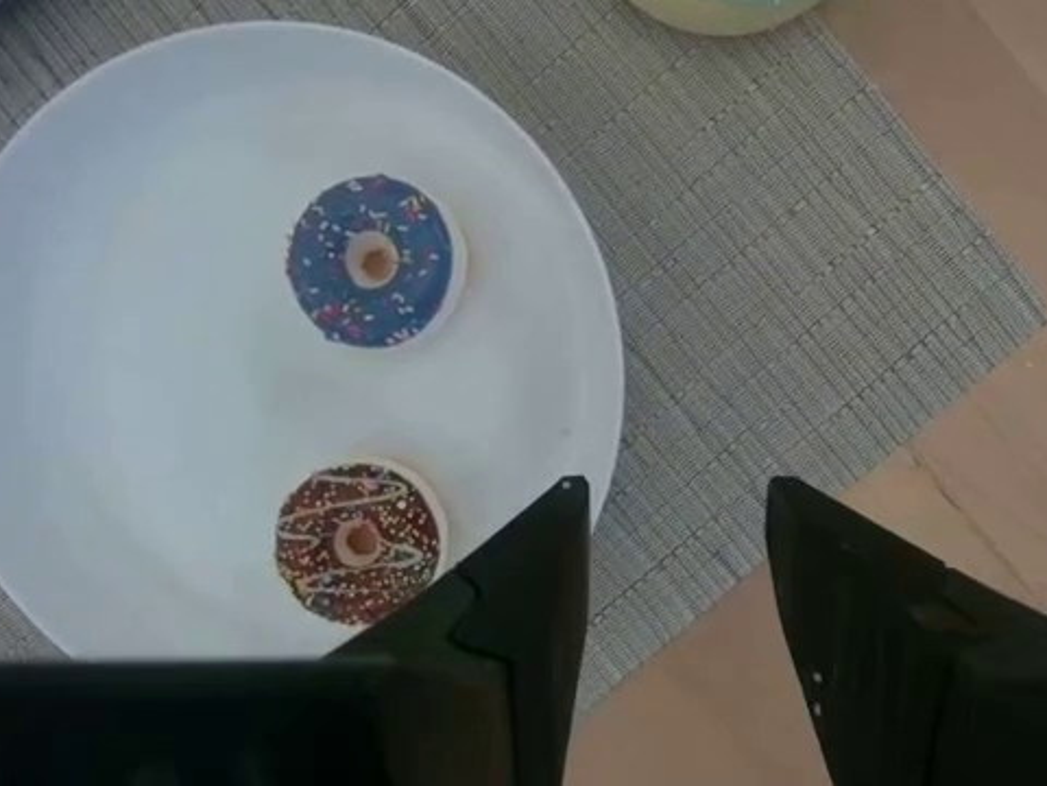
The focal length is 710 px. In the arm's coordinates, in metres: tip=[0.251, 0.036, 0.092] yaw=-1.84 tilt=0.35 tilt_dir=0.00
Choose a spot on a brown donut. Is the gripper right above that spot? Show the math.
Brown donut: pixel (358, 542)
Spot straight below the gripper: (695, 449)
Error right in the picture ≈ -0.093 m
Error up in the picture ≈ -0.025 m
Picture right, in the arm's axes = (cos(yaw), sin(yaw)) = (cos(-1.84), sin(-1.84)) = (-0.266, -0.964)
Picture up, in the arm's axes = (-sin(yaw), cos(yaw)) = (0.964, -0.266)
Move = error right * picture right + error up * picture up = -0.093 * (-0.266, -0.964) + (-0.025) * (0.964, -0.266) = (0.001, 0.096) m
Goal = tip + move = (0.251, 0.036) + (0.001, 0.096) = (0.252, 0.132) m
Distance to move = sqrt(0.001^2 + 0.096^2) = 0.096 m
Lined up (within 0.02 m)? 0.096 >= 0.02, so no
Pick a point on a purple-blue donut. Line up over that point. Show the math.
Purple-blue donut: pixel (369, 260)
Spot straight below the gripper: (695, 449)
Error right in the picture ≈ -0.088 m
Error up in the picture ≈ 0.052 m
Picture right, in the arm's axes = (cos(yaw), sin(yaw)) = (cos(-1.84), sin(-1.84)) = (-0.266, -0.964)
Picture up, in the arm's axes = (-sin(yaw), cos(yaw)) = (0.964, -0.266)
Move = error right * picture right + error up * picture up = -0.088 * (-0.266, -0.964) + 0.052 * (0.964, -0.266) = (0.074, 0.071) m
Goal = tip + move = (0.251, 0.036) + (0.074, 0.071) = (0.325, 0.107) m
Distance to move = sqrt(0.074^2 + 0.071^2) = 0.103 m
Already lined up (within 0.02 m)? 0.103 >= 0.02, so no
